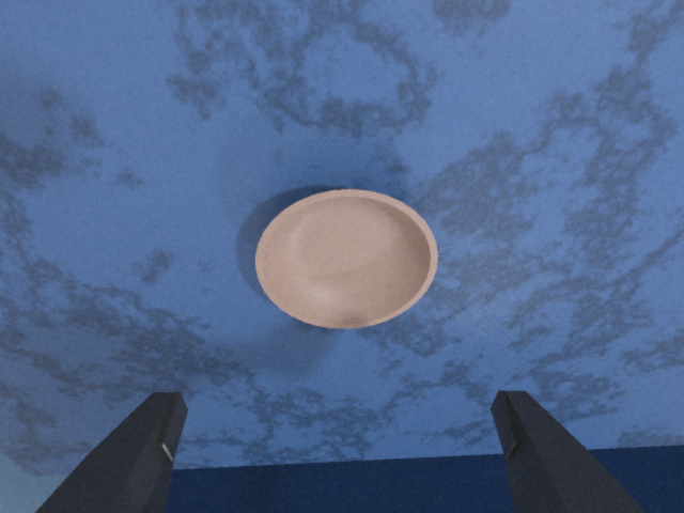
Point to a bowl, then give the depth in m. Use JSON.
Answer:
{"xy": [346, 259], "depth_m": 0.193}

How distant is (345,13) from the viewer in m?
0.13

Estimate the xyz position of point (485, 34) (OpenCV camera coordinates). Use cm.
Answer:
(4.8, -7.4, 13.9)

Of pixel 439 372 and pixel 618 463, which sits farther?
pixel 618 463

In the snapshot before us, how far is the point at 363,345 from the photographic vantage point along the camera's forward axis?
0.24m

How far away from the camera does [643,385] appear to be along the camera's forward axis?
0.902ft

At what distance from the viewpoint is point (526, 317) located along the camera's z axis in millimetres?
229

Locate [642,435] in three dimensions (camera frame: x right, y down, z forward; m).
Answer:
(0.230, 0.137, 0.318)

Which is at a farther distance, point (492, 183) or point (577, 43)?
point (492, 183)

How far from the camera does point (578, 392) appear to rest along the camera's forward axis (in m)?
0.28

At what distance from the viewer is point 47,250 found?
0.19 m

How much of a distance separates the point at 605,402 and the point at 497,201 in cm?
19.9

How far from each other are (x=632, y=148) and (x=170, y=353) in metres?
0.25

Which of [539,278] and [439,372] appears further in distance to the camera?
[439,372]

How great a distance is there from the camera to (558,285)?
21.4 cm

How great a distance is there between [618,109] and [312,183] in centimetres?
11.9

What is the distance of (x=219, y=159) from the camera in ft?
0.54

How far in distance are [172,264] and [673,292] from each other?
10.09 inches
